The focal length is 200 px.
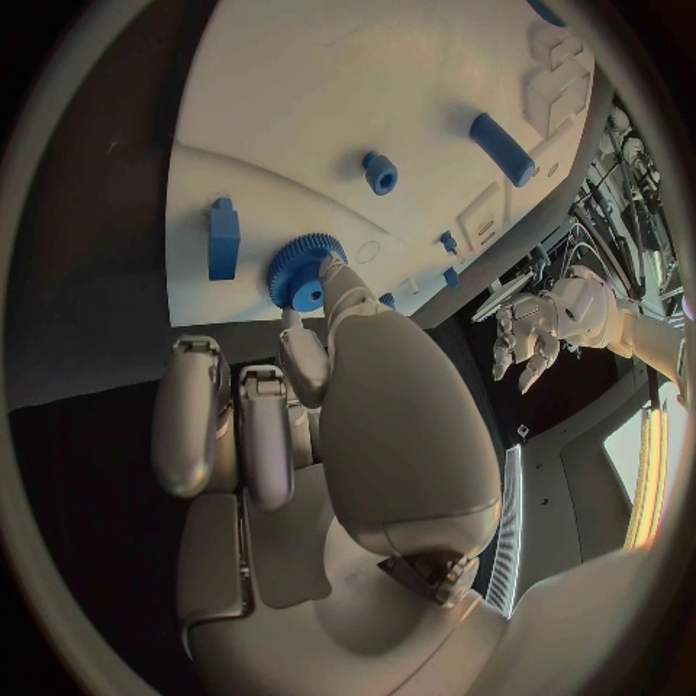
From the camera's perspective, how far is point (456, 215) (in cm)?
16.0

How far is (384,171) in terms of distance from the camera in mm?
68

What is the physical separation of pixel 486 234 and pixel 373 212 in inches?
7.96

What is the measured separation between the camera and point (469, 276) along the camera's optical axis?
1.178ft

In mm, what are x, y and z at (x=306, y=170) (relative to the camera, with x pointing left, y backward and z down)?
(15, -69, -60)

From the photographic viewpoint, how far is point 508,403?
7.015ft

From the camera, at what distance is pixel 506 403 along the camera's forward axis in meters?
2.146

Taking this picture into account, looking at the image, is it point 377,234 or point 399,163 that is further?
point 377,234

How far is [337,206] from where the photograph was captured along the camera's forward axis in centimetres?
10.6

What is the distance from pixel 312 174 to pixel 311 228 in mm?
41

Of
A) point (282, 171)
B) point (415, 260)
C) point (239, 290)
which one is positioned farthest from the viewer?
point (415, 260)

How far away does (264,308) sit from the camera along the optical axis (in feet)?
0.531

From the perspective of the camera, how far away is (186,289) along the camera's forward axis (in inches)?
3.97

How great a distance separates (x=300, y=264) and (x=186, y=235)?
7.1cm

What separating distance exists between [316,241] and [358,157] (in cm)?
5.3

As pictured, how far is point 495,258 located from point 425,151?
0.394 meters

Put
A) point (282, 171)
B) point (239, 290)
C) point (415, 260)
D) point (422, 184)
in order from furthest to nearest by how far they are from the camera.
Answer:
point (415, 260)
point (239, 290)
point (422, 184)
point (282, 171)

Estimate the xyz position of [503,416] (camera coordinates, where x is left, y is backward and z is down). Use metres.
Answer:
(-2.285, -2.149, 0.782)

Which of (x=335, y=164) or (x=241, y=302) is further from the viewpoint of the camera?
(x=241, y=302)

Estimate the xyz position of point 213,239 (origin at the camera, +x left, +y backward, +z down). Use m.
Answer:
(0.050, -0.061, -0.033)

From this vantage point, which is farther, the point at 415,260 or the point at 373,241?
the point at 415,260

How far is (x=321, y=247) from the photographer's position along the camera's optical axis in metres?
0.119

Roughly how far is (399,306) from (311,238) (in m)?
0.227
